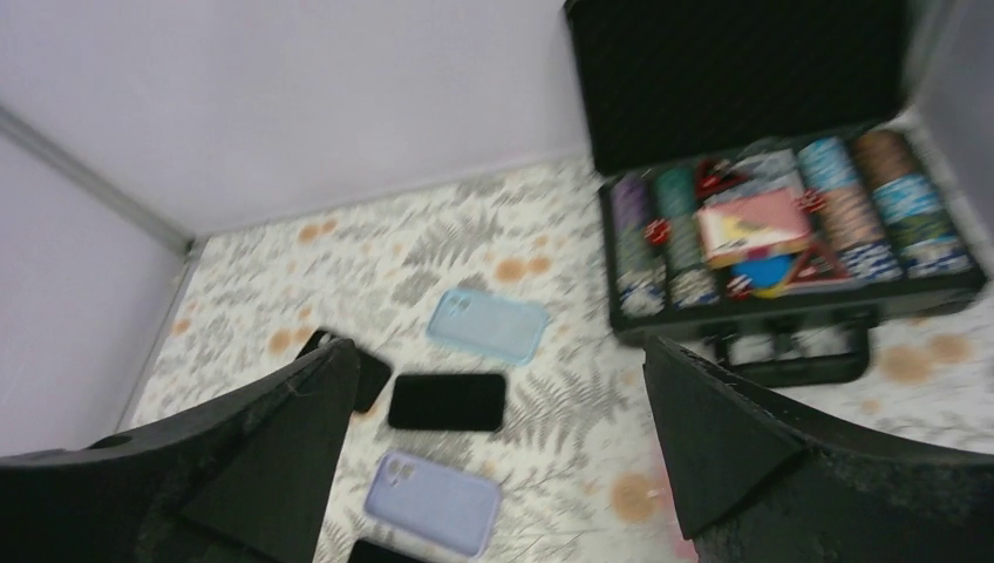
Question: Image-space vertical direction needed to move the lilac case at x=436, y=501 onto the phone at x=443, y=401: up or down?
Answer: up

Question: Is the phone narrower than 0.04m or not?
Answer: No

